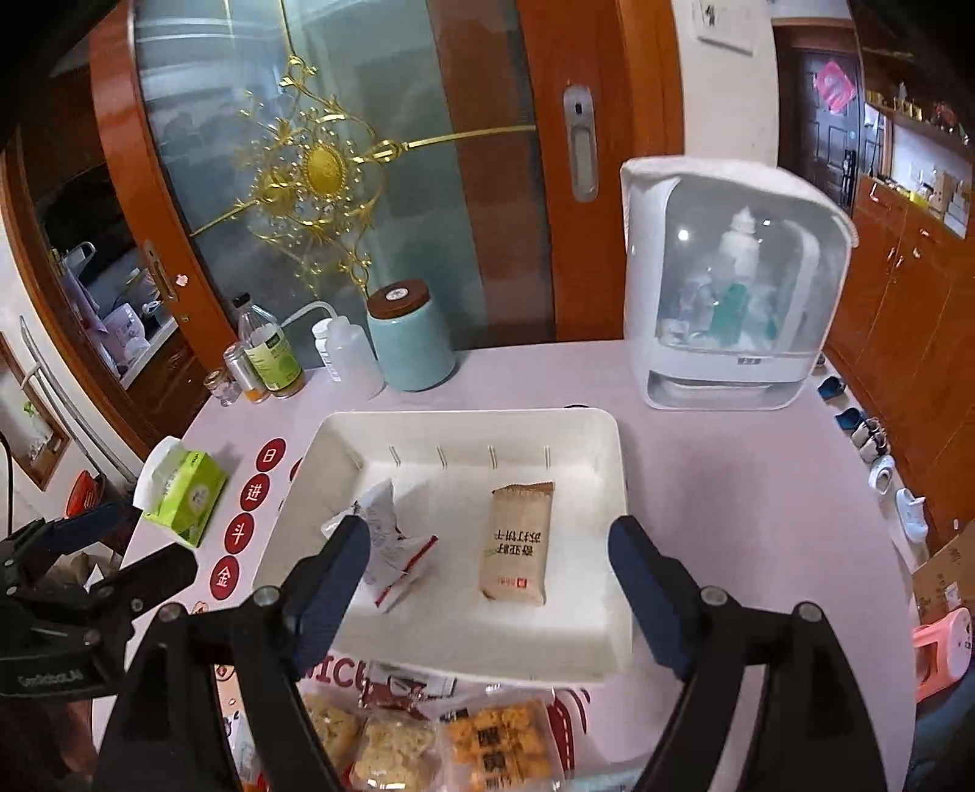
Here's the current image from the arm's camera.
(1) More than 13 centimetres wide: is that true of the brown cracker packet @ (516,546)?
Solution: No
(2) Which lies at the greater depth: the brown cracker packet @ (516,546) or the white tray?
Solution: The white tray
